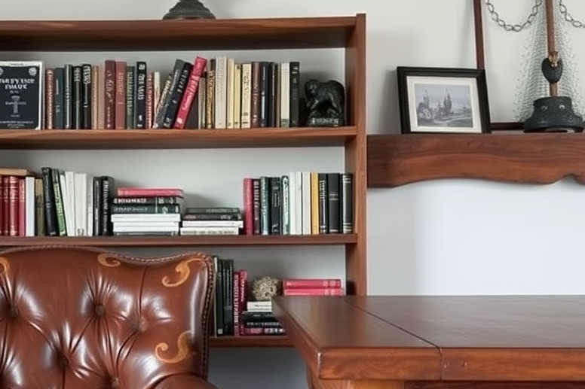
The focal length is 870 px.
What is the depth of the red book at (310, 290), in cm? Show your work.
Endpoints: (283, 290), (344, 292)
Real size ≈ 17.8 cm
Apparent size = √((344 - 283)² + (292 - 290)²) = 61 px
Depth = focal length × real size / apparent size = 870 × 17.8 / 61 = 253.9 cm
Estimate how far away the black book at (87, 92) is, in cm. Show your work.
Endpoints: (86, 64), (86, 128)
Real size ≈ 18.5 cm
Apparent size = 128 - 64 = 64 px
Depth = focal length × real size / apparent size = 870 × 18.5 / 64 = 251.5 cm
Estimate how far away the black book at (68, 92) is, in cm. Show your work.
Endpoints: (68, 64), (68, 129)
Real size ≈ 18.4 cm
Apparent size = 129 - 64 = 65 px
Depth = focal length × real size / apparent size = 870 × 18.4 / 65 = 246.3 cm
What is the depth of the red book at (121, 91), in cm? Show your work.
Endpoints: (121, 61), (120, 129)
Real size ≈ 19.5 cm
Apparent size = √((121 - 120)² + (129 - 61)²) = 68 px
Depth = focal length × real size / apparent size = 870 × 19.5 / 68 = 249.5 cm
